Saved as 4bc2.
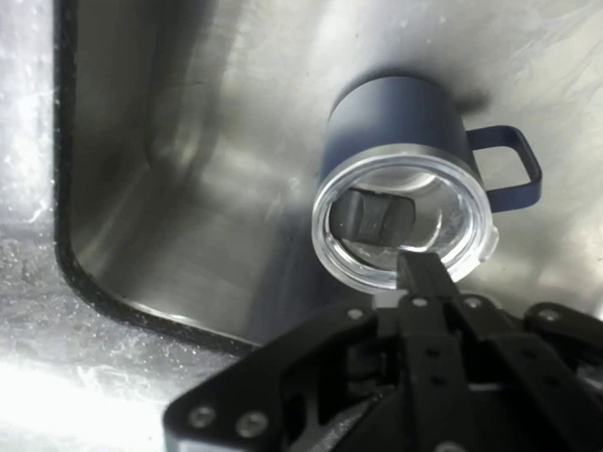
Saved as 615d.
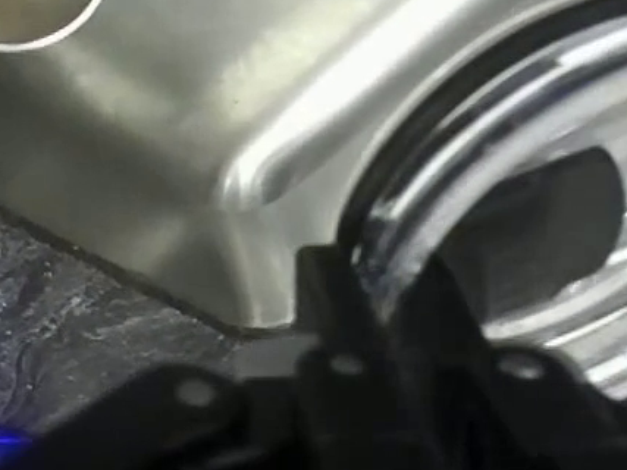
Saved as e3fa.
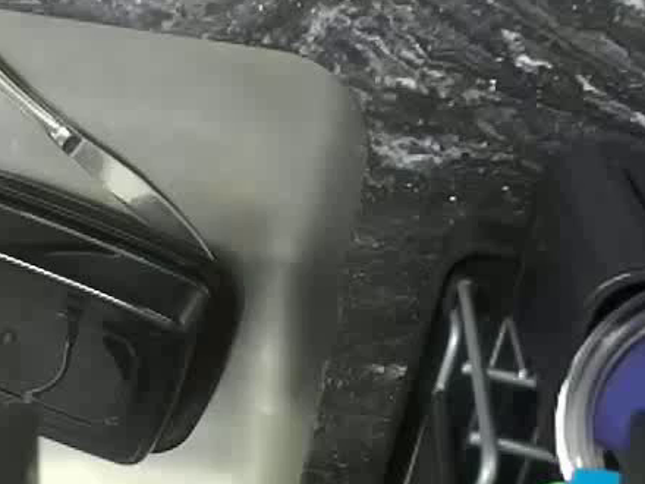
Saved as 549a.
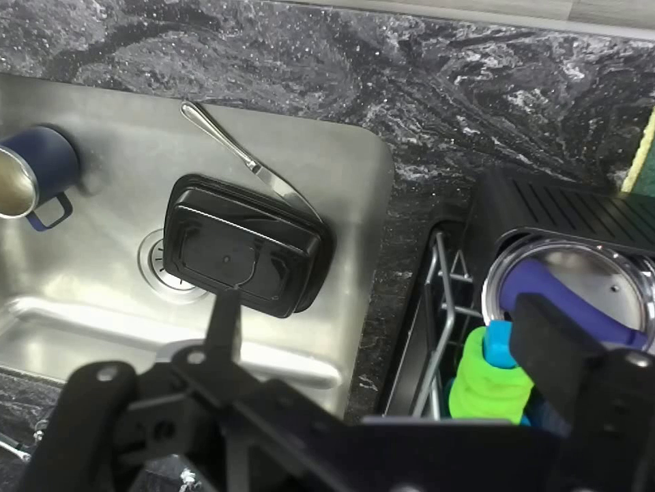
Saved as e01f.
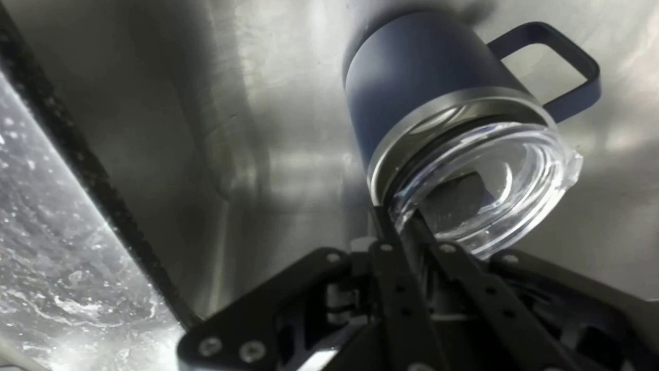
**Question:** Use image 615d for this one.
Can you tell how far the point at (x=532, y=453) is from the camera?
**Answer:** 113mm

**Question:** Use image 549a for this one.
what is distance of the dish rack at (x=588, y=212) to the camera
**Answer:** 318mm

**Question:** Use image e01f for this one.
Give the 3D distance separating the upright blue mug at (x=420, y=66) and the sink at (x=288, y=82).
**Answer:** 91mm

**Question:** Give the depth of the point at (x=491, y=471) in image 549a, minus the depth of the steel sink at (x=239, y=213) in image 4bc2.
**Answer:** -247mm

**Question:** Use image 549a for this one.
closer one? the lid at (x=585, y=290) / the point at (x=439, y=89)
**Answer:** the lid at (x=585, y=290)

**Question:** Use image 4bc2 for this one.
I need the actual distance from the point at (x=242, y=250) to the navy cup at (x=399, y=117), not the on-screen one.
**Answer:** 144mm

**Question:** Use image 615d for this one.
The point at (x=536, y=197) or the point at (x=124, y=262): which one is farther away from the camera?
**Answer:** the point at (x=124, y=262)

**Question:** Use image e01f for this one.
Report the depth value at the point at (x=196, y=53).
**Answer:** 220mm

